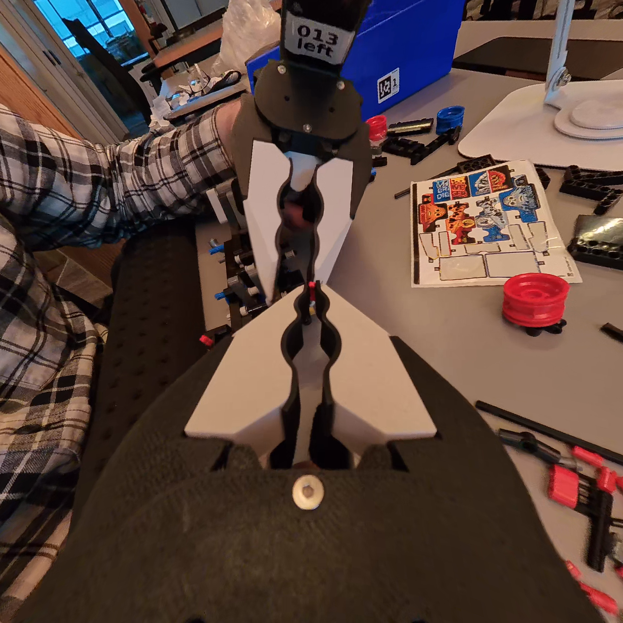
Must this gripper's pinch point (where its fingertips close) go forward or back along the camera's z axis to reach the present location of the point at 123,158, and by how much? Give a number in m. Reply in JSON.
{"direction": "forward", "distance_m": 0.139}

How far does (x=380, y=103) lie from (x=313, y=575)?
531 millimetres

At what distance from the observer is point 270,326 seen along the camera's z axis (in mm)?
99

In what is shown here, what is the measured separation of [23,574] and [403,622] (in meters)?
0.284

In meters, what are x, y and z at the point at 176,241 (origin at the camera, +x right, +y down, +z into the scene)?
(-0.174, -0.090, 0.337)

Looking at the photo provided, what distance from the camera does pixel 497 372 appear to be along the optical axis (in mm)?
160

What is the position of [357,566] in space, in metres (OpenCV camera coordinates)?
(0.007, 0.040, 0.041)

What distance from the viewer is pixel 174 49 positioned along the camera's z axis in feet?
4.655

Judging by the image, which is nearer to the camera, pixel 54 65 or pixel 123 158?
pixel 123 158

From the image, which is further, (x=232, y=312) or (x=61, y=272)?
(x=61, y=272)

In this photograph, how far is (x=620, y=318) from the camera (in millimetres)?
157

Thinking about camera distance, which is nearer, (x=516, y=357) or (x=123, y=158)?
(x=516, y=357)

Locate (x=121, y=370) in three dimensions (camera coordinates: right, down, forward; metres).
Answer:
(-0.165, 0.051, 0.226)

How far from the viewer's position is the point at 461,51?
1.571 feet

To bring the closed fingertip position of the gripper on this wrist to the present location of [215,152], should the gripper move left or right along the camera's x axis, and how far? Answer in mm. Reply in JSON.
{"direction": "left", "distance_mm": 101}

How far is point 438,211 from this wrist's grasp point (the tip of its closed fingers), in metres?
0.180

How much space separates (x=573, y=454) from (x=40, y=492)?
0.324 meters

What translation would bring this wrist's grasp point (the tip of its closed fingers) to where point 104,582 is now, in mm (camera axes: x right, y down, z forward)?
(-31, 55, -113)

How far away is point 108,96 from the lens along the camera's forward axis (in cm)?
462.6

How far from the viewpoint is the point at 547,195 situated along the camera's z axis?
22.9 cm

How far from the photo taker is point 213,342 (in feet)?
0.648

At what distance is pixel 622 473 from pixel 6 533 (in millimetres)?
347

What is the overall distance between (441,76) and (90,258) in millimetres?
839

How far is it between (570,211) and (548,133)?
12.1 cm

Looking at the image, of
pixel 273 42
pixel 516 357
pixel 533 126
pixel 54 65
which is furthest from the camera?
pixel 54 65

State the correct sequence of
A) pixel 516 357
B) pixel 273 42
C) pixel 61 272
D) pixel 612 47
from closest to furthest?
pixel 516 357 → pixel 612 47 → pixel 273 42 → pixel 61 272

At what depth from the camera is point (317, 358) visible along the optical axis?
0.663 feet
